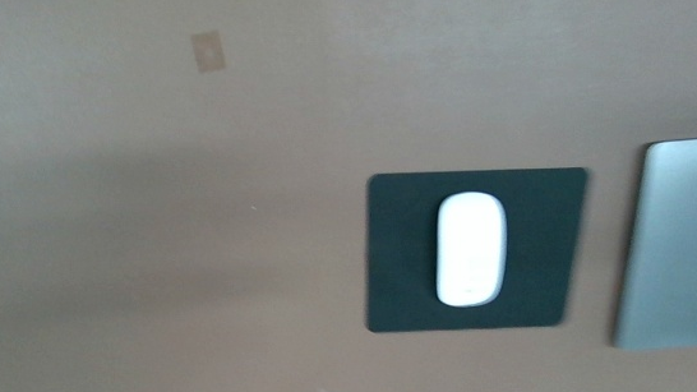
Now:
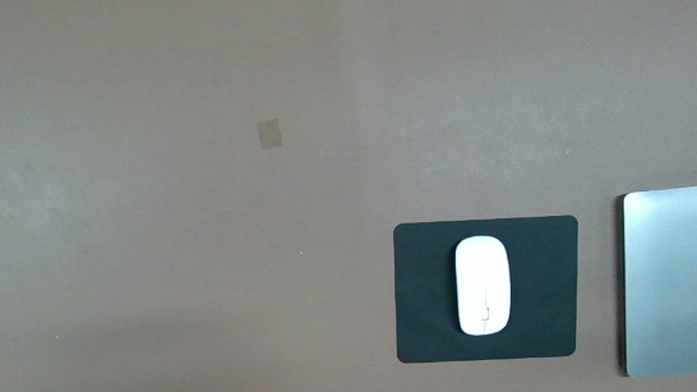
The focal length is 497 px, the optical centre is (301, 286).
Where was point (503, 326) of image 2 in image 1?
[488, 296]
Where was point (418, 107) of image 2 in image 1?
[406, 19]
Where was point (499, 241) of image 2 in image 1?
[494, 199]
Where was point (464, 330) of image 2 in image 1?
[444, 300]
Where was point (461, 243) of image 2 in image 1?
[448, 200]
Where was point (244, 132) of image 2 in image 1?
[175, 49]
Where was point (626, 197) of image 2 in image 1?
[653, 146]
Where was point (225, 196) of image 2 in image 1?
[155, 135]
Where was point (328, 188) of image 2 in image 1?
[287, 127]
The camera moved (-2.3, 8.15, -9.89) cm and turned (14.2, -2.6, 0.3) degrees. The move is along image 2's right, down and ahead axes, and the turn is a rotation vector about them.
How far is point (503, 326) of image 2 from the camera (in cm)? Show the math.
Same point in image 1: (488, 296)
Lens distortion: small
With the camera's turn undone = (488, 296) rotated by (-14.2, 2.6, -0.3) degrees = (522, 423)
Parallax in y = 423 - 326 = 97 px
Pixels from centre = 423 - 286 = 137 px
Depth = (focal length * move down - pixels from centre * move ahead) / parallax = (497 * 8.15 - 137 * (-9.89)) / 97 = (4050.55 - (-1354.93)) / 97 = 5405.48 / 97 = 55.7 cm
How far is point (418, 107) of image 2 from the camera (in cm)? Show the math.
Same point in image 1: (406, 19)
Lens distortion: small
With the camera's turn undone = (406, 19) rotated by (-14.2, 2.6, -0.3) degrees = (418, 159)
Parallax in y = 159 - 107 = 52 px
Pixels from centre = 159 - 286 = -127 px
Depth = (focal length * move down - pixels from centre * move ahead) / parallax = (497 * 8.15 - (-127) * (-9.89)) / 52 = (4050.55 - 1256.03) / 52 = 2794.52 / 52 = 53.7 cm
